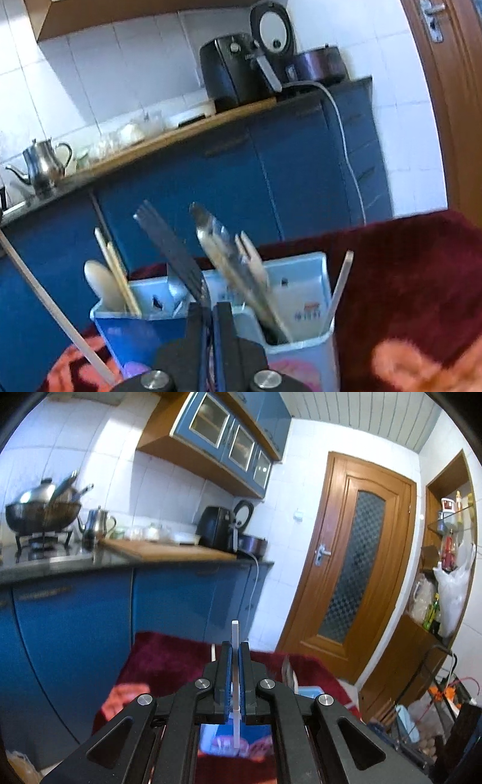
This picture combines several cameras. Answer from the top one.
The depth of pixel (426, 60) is 1150 millimeters.
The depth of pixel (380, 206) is 1465 millimeters.
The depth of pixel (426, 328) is 271 millimeters.
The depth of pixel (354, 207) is 1311 millimeters.
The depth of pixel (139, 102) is 1264 millimeters.
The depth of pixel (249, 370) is 82 millimeters.
